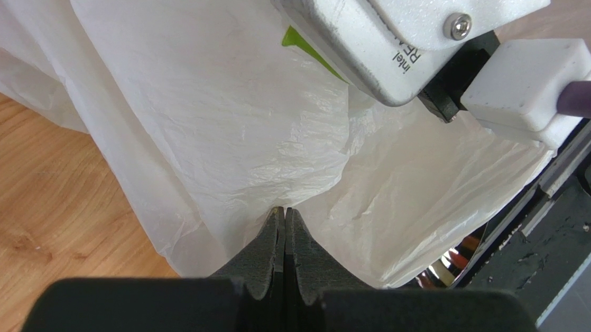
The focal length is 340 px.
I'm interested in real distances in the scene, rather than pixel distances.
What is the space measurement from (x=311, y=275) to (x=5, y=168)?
24.1 centimetres

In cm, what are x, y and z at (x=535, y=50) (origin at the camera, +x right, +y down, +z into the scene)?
(6.9, -3.3, 10.0)

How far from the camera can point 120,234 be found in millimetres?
248

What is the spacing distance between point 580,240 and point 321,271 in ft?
1.605

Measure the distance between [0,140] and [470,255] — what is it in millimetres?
390

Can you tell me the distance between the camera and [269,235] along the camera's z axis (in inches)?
4.42

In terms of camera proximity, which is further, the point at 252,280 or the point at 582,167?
the point at 582,167

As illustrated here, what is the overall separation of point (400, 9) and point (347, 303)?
6.6 cm

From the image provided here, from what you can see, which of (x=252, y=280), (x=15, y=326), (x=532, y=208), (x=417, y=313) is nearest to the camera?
(x=417, y=313)

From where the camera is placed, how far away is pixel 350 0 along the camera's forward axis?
0.252 feet

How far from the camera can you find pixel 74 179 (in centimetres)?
23.4

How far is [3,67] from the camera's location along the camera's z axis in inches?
8.20

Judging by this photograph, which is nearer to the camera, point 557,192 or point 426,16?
point 426,16

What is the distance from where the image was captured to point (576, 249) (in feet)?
1.392

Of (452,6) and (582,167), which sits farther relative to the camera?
(582,167)

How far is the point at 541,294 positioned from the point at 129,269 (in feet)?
1.493

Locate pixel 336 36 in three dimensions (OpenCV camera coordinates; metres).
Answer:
(0.009, -0.030, 0.080)

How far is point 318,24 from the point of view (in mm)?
79

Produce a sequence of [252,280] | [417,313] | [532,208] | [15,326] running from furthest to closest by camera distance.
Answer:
[532,208] > [15,326] > [252,280] > [417,313]

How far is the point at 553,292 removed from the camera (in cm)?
41.7

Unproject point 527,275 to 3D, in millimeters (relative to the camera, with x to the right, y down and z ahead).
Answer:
(271, 128, 400)

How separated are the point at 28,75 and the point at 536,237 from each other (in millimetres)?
508

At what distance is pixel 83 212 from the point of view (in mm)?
238
